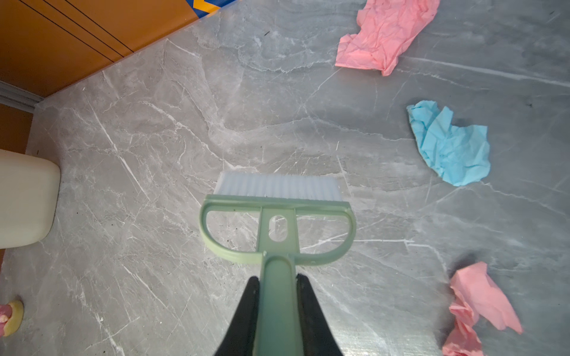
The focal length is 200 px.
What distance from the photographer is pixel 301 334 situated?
2.43 inches

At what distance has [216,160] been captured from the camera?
319 millimetres

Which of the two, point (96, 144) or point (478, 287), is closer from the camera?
point (478, 287)

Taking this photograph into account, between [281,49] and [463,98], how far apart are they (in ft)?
0.803

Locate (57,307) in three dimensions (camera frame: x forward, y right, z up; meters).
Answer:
(0.390, -0.430, -0.248)

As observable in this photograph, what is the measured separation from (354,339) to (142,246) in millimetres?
340

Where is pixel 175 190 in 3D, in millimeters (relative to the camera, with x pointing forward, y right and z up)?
(338, -173, -29)

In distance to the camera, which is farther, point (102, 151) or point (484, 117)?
point (102, 151)

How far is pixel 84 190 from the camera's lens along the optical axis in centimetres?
42.8

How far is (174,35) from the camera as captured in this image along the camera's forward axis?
0.418 m

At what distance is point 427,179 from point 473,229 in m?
0.058

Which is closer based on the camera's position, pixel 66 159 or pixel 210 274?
pixel 210 274

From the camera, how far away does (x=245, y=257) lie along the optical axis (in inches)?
4.26

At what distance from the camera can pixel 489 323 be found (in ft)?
0.589

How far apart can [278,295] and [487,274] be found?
0.213 m

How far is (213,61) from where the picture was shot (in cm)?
36.3

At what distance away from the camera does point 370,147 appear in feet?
0.794

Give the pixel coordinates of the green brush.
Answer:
(278, 221)
